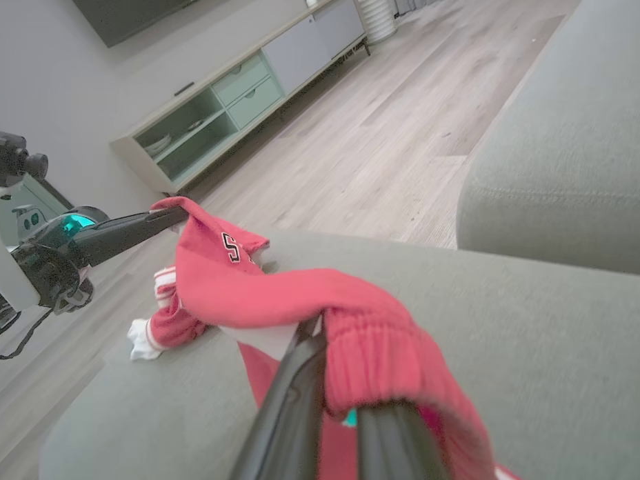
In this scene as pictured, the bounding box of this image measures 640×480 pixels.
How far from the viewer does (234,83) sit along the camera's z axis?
7.191 ft

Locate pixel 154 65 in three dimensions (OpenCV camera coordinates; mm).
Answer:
(-1011, -1066, 2185)

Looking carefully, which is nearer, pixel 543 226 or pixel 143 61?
pixel 543 226

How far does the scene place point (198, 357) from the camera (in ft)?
1.371

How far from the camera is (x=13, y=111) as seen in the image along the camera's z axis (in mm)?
1772

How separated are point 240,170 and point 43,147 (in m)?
1.036

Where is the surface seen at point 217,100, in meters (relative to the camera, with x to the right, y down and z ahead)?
(-0.615, -0.840, 2.139)

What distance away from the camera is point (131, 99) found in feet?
6.949

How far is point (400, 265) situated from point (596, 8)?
29.87 inches

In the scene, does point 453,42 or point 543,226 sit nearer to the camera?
point 543,226

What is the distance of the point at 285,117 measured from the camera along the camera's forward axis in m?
2.733

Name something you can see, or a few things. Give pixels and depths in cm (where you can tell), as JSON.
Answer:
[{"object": "low cabinet", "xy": [239, 106], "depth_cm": 222.8}, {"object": "garment", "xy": [253, 286]}]

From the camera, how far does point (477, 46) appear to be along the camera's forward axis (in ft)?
6.282

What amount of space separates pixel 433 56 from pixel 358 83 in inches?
21.06

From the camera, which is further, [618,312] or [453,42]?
[453,42]

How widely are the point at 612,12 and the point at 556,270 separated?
2.138 ft

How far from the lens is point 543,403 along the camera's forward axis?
0.207 metres

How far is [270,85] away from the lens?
235.4cm
